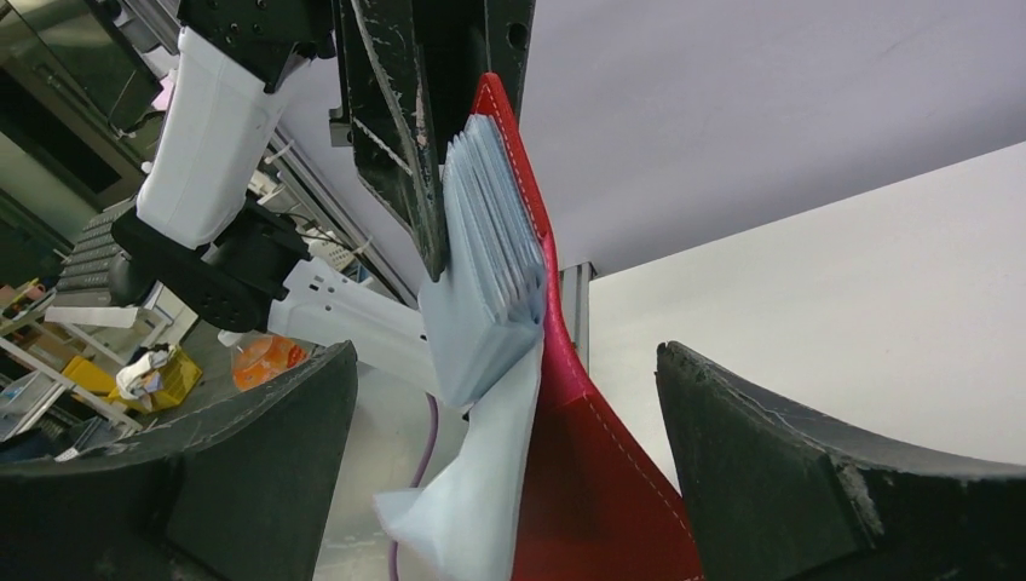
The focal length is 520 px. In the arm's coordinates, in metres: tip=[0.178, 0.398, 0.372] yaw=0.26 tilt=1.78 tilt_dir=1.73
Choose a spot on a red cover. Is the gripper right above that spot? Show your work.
Red cover: pixel (604, 531)
Going straight down, the gripper lands at: (504, 351)
Gap right in the image: about 0.011 m
Gap up in the image: about -0.040 m
Image right, in the arm's axes = (cos(yaw), sin(yaw)) = (cos(0.26), sin(0.26)) = (0.966, 0.257)
Image up, in the arm's axes = (-sin(yaw), cos(yaw)) = (-0.257, 0.966)
Move = gap right * image right + gap up * image up = 0.011 * (0.966, 0.257) + (-0.040) * (-0.257, 0.966) = (0.021, -0.036) m
New position = tip + move = (0.178, 0.398) + (0.021, -0.036) = (0.199, 0.362) m
Distance to move = sqrt(0.021^2 + (-0.036)^2) = 0.042 m
Lined up (within 0.02 m)? 0.042 >= 0.02, so no
